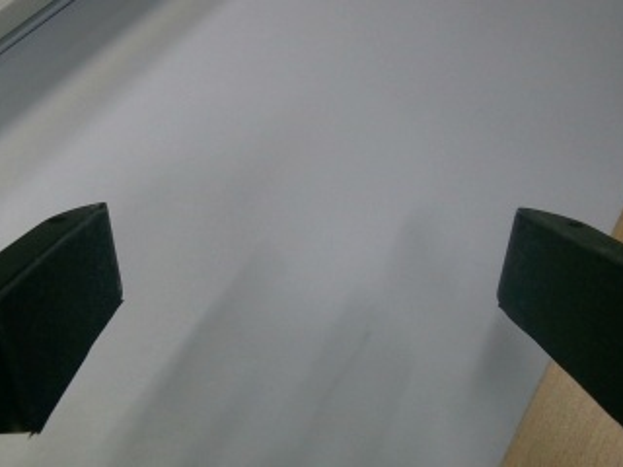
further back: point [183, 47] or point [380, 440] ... point [183, 47]
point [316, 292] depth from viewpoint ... 13.3 cm
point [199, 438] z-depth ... 11.3 cm
